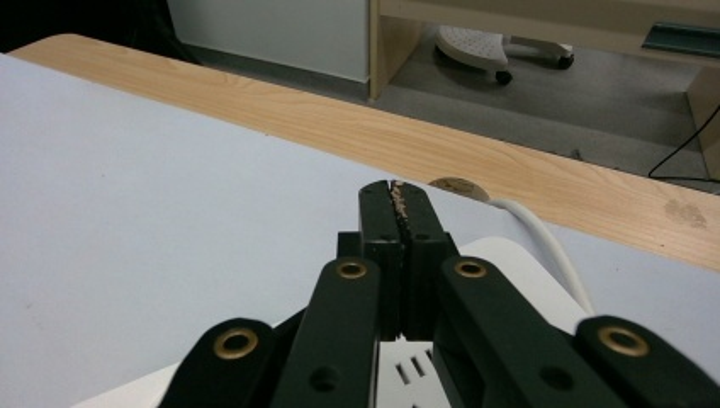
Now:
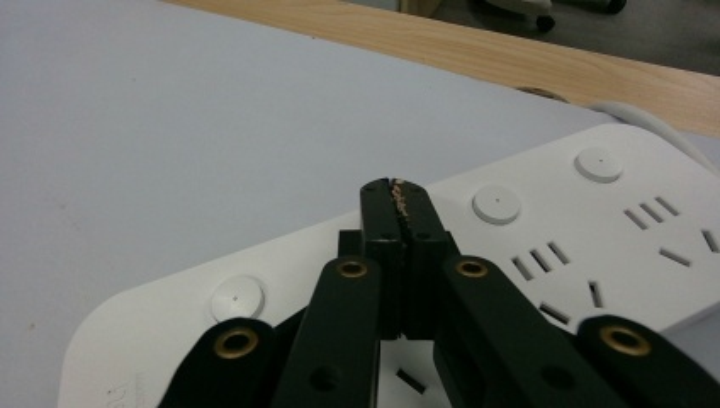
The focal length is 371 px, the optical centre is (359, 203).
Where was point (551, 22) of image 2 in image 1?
[508, 77]
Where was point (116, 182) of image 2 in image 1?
[80, 280]
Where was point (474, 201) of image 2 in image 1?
hidden
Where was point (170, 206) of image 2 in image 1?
[128, 304]
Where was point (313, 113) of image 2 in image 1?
[261, 210]
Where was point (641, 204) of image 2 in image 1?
hidden
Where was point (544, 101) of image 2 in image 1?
[457, 198]
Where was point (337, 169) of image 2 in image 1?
[277, 265]
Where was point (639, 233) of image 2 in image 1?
hidden
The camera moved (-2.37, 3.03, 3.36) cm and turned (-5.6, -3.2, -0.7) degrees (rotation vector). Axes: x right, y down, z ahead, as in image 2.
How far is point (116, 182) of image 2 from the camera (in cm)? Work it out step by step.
Match in image 1: (80, 280)
Lens distortion: small
Without the rotation = (80, 280) rotated by (5.6, 3.2, 0.7) degrees = (114, 237)
Parallax in y = 237 - 182 = 55 px
Pixels from centre = 237 - 203 = 34 px
Depth = (focal length · move down - pixels from centre · move ahead) / parallax = (371 · 3.03 - 34 · 3.36) / 55 = (1124.13 - 114.24) / 55 = 1009.89 / 55 = 18.4 cm
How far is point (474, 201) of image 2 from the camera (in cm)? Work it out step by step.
Match in image 1: hidden, so can't triangulate
Estimated depth ≈ 11.8 cm
